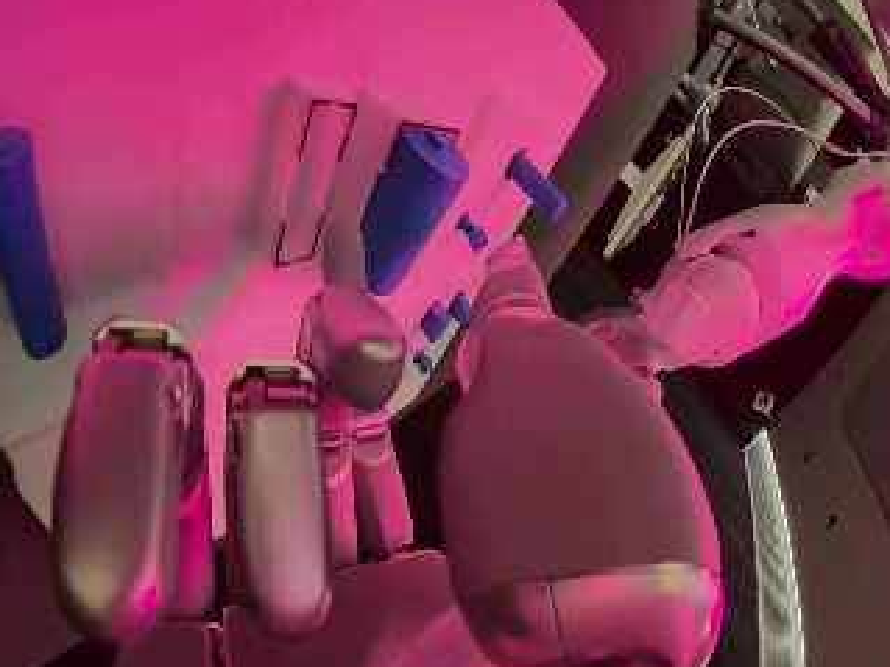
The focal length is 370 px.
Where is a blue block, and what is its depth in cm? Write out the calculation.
Pixel: (414, 199)
Edges: (372, 194), (436, 223)
Apparent size = √((436 − 372)² + (223 − 194)²) = 70 px
Physical size ≈ 2.7 cm
Depth = focal length × physical size / apparent size = 370 × 2.7 / 70 = 14.3 cm
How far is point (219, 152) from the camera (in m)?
0.10
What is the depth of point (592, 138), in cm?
35.7
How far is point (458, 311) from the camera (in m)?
0.32
